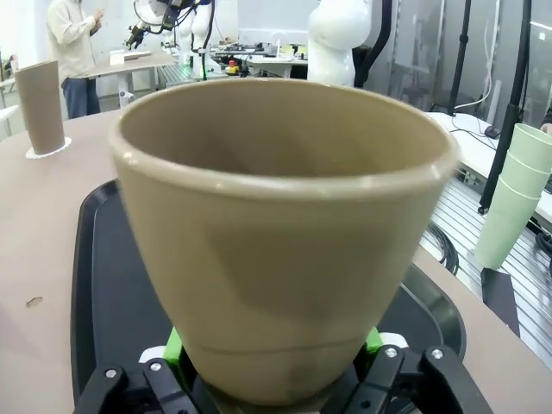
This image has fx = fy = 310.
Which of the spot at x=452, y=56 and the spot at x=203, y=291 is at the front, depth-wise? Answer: spot at x=203, y=291
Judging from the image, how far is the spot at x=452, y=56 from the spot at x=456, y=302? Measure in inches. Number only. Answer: 120.8
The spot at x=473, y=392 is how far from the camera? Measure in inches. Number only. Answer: 2.7
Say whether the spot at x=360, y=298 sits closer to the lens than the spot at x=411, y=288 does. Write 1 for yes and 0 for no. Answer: 1
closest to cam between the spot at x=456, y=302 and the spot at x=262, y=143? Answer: spot at x=262, y=143
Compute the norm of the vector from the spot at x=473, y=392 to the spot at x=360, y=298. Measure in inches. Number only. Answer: 2.1
